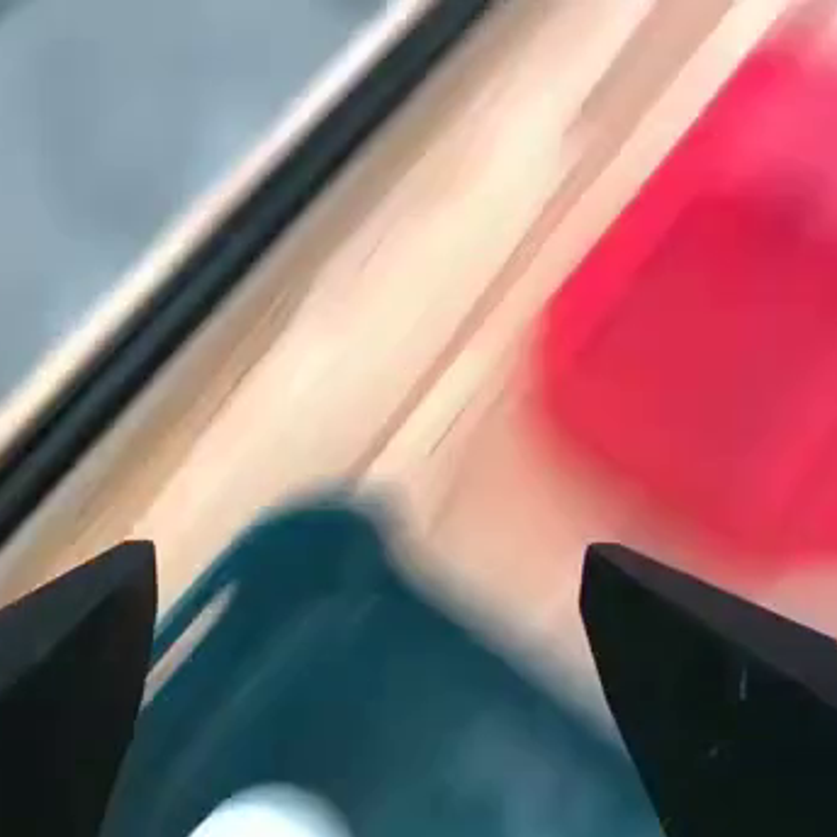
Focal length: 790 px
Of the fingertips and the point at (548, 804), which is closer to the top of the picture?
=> the fingertips
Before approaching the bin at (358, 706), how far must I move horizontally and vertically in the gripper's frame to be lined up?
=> right 0.2 in / down 5.2 in
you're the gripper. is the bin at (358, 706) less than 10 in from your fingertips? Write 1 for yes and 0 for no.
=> 1
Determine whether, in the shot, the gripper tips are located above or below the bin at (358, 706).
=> above
